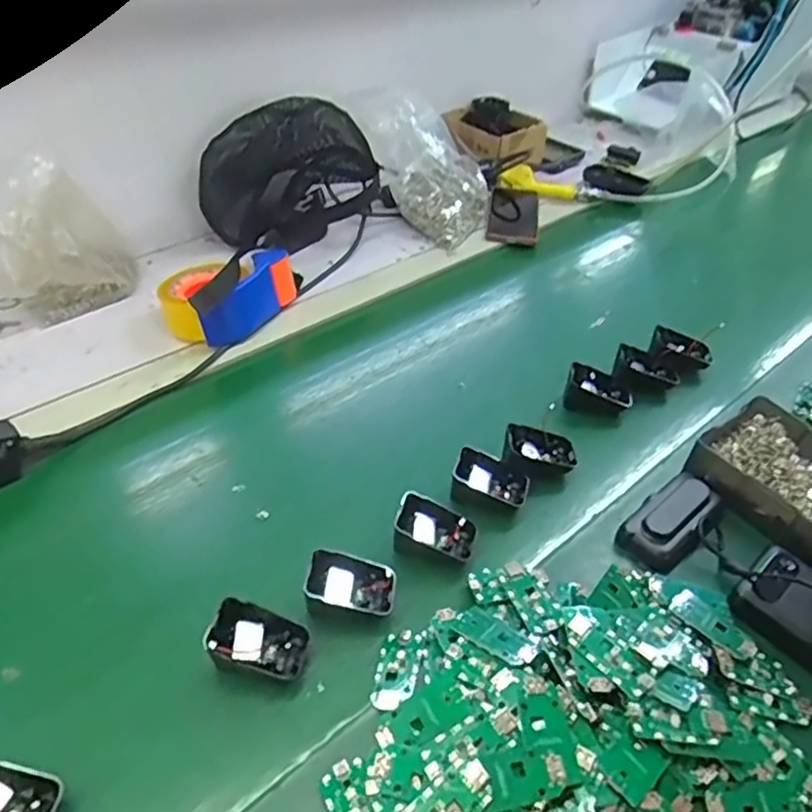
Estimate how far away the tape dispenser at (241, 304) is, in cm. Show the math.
Edge pixels: (163, 317), (296, 282)
Physical size ≈ 16.4 cm
Apparent size = sqrt((296 - 163)^2 + (317 - 282)^2) = 138 px
Focal length ≈ 660 px
Distance = focal length * physical size / apparent size = 660 * 16.4 / 138 = 78.4 cm
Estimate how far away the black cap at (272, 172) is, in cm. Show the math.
Edge pixels: (200, 212), (361, 130)
Physical size ≈ 25.3 cm
Apparent size = sqrt((361 - 200)^2 + (212 - 130)^2) = 181 px
Distance = focal length * physical size / apparent size = 660 * 25.3 / 181 = 92.3 cm
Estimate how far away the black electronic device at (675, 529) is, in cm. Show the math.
Edge pixels: (708, 485), (635, 560)
Physical size ≈ 9.1 cm
Apparent size = sqrt((708 - 635)^2 + (560 - 485)^2) = 105 px
Distance = focal length * physical size / apparent size = 660 * 9.1 / 105 = 57.2 cm
